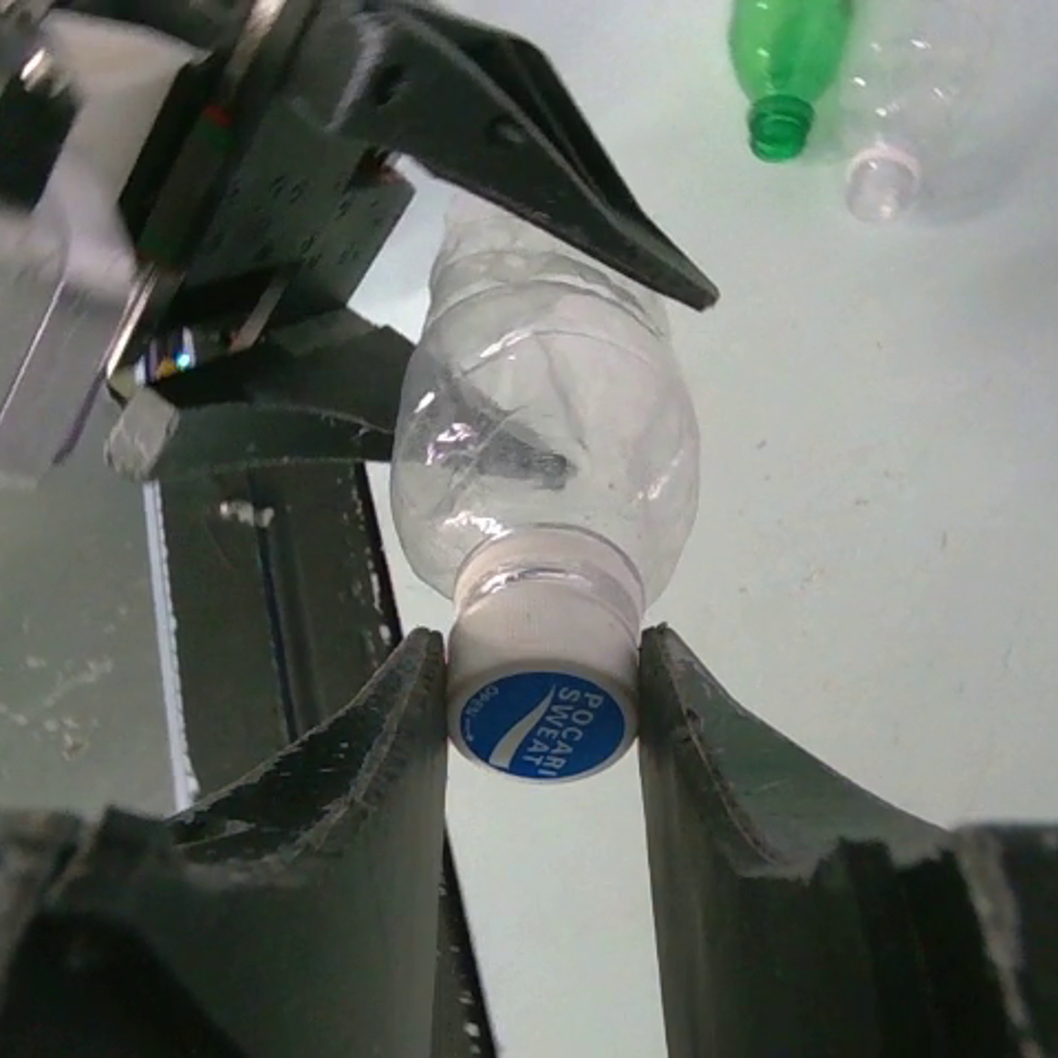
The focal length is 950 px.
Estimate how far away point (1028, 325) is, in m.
0.41
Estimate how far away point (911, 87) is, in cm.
41.3
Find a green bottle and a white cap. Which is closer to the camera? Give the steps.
Green bottle: at (792, 56), depth ≈ 44.8 cm
White cap: at (552, 596), depth ≈ 13.6 cm
Comparison: 13.6 < 44.8
Closer: white cap
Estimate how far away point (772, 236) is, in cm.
46.7
